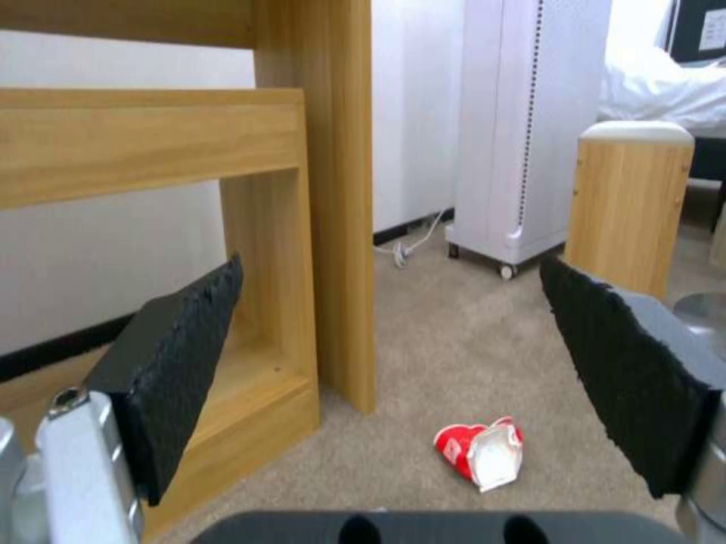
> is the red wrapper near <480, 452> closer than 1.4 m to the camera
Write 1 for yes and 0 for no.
1
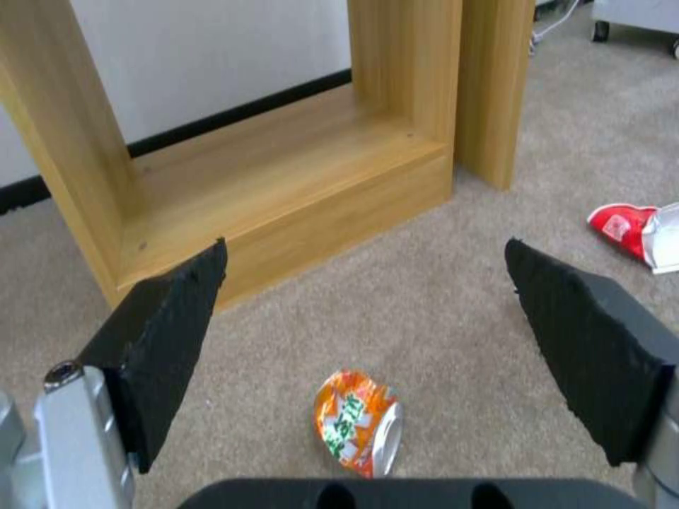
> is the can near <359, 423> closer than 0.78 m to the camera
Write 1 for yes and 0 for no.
1
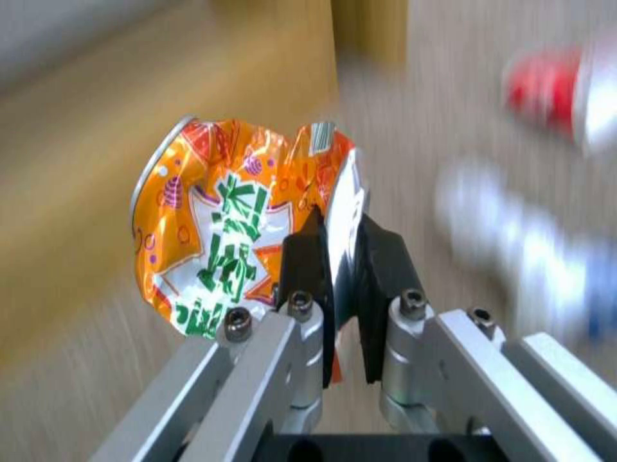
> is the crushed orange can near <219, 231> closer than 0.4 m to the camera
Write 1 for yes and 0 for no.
1
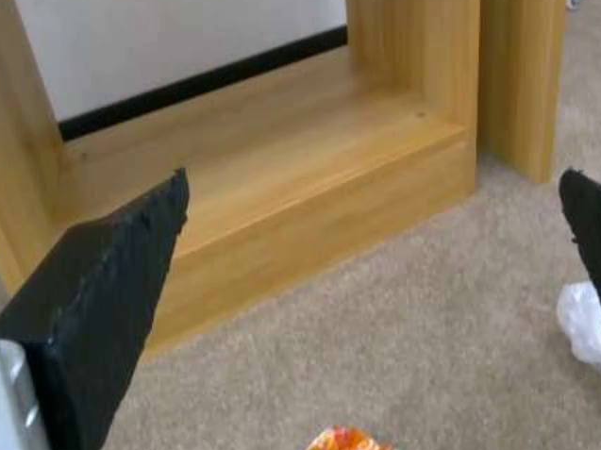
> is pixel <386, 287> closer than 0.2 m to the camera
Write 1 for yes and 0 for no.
0
